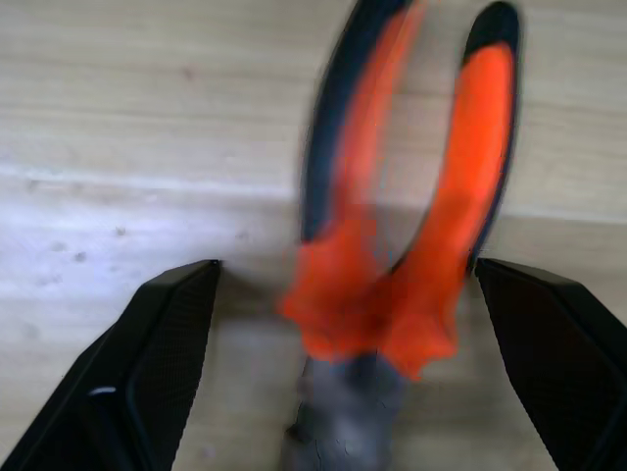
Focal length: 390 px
(1) Depth of the spot at pixel (392, 404) from the viewer? Spell it out.
Solution: Eighty-five millimetres.
(2) I want to know how far the spot at pixel (111, 138) is from the camera. Spell it out.
Solution: One hundred four millimetres.
(3) distance from the spot at pixel (71, 183) to the spot at pixel (111, 138)? Spell it out.
Solution: Sixteen millimetres.
(4) How much distance separates the camera from the spot at pixel (317, 160)? Spell it out.
Solution: Eighty-nine millimetres.
(5) What is the distance between the camera and the spot at pixel (432, 223)? Spell it out.
Solution: One hundred millimetres.
